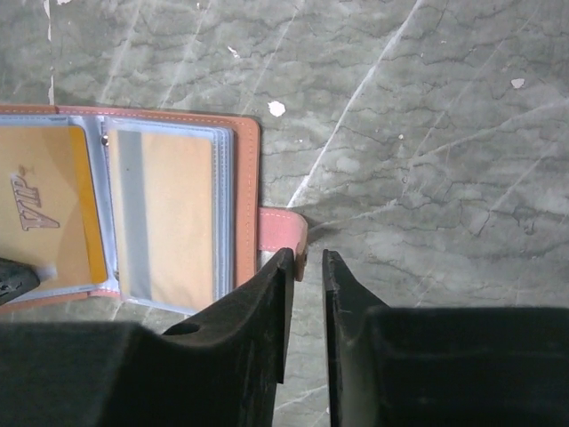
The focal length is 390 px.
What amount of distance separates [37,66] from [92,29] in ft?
0.12

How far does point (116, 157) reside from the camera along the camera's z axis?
0.633 ft

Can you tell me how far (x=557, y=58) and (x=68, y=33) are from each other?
8.39 inches

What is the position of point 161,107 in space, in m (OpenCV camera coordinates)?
(-0.057, -0.050, 0.188)

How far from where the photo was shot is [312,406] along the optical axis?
8.37 inches

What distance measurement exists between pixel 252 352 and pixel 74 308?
21.3 centimetres

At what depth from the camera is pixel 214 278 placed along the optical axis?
0.654 feet

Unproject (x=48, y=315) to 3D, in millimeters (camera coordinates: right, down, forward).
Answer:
(-144, 63, 251)

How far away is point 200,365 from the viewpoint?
0.05 metres

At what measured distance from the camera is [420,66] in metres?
0.15

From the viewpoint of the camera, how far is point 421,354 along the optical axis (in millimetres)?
31

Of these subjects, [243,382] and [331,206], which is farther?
[331,206]

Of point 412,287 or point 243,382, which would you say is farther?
point 412,287

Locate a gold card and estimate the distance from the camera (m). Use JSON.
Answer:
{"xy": [23, 205], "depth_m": 0.197}

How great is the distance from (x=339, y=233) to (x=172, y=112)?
96mm

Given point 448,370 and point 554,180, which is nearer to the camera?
point 448,370

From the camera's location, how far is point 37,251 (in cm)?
20.6

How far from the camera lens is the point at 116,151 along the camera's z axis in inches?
7.55
